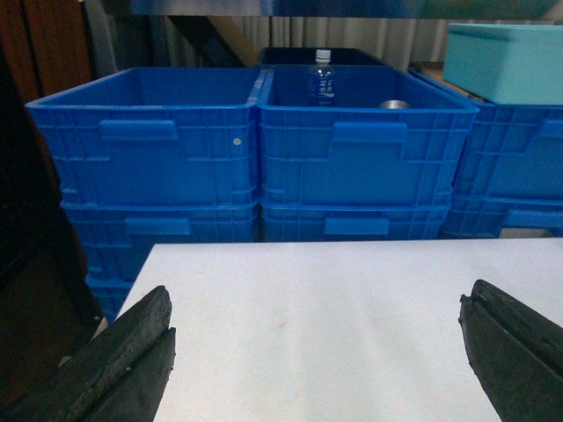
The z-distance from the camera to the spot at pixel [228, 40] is 1273 mm.
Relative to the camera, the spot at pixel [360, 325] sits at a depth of 425 mm.
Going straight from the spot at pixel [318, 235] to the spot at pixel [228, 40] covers 991 mm.
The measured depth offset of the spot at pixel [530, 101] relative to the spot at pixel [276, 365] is 143 mm.
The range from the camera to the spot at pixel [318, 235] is 594 mm.
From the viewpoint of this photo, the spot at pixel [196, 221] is 569 mm away.
